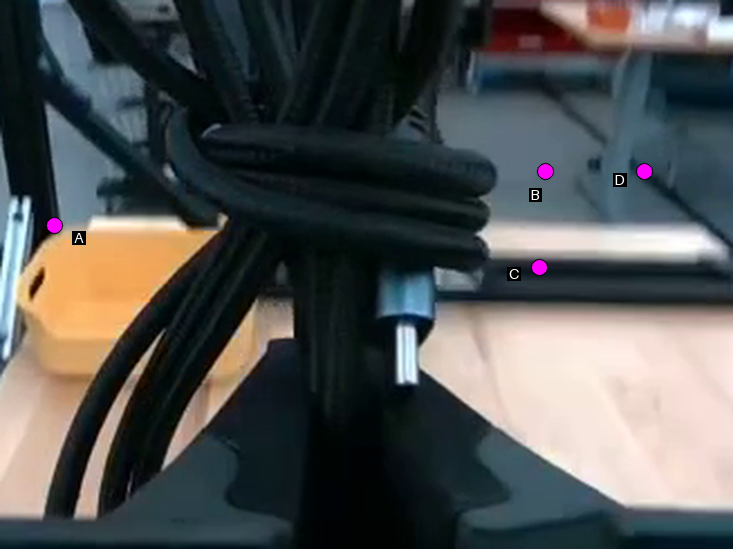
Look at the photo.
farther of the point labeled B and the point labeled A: the point labeled B
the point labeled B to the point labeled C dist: 256cm
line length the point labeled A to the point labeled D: 303cm
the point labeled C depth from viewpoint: 77cm
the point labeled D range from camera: 329cm
